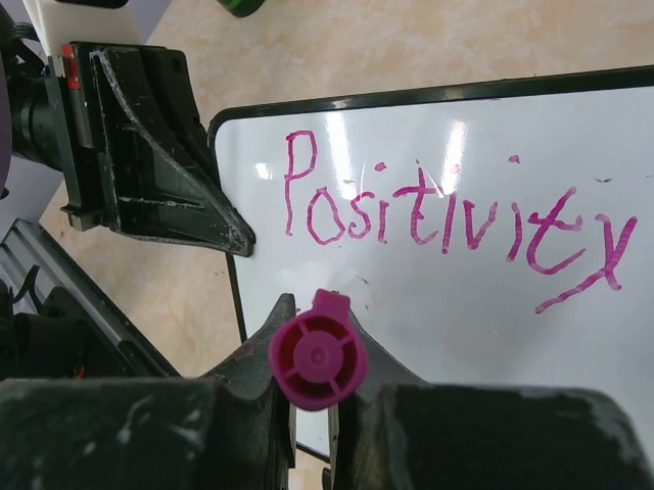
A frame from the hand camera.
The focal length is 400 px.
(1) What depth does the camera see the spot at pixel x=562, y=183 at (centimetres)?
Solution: About 13.1 centimetres.
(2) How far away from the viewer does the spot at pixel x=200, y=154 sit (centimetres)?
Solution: About 22.4 centimetres.
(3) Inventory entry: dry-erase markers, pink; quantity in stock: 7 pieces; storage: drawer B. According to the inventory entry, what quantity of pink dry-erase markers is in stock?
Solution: 7 pieces
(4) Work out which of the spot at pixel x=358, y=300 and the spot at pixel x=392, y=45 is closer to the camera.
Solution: The spot at pixel x=358, y=300.
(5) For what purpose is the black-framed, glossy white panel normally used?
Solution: Writing and drawing with erasable markers
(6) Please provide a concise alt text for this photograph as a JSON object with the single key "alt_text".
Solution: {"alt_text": "A robotic gripper holds a pink-ended marker over a whiteboard bearing the handwritten word 'Positivity' in pink."}
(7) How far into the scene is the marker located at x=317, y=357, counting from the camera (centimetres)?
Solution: About 7.6 centimetres.
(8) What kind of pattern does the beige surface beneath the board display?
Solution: A mottled, marble-like pattern
